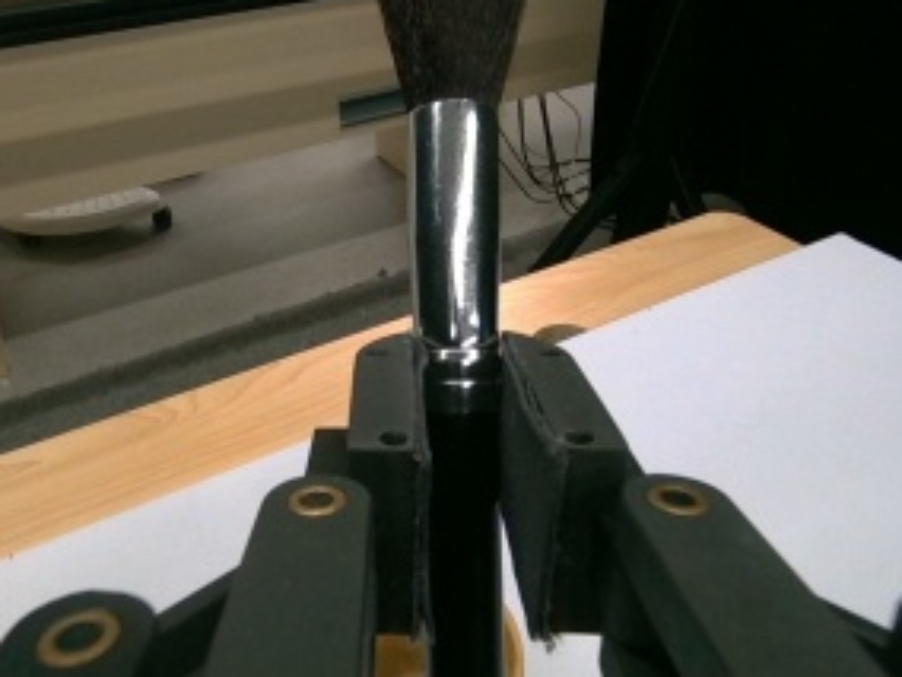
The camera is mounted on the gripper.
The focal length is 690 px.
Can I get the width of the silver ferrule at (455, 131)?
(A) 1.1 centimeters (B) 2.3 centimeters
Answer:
A
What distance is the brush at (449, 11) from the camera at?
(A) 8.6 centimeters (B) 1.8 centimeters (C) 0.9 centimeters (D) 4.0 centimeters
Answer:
A
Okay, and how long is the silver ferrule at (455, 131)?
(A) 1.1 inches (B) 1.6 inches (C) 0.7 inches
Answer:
B
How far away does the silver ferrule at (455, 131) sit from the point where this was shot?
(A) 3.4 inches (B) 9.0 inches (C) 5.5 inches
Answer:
A
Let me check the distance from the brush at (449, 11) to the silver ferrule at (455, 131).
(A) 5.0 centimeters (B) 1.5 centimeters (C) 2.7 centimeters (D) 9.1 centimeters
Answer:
B
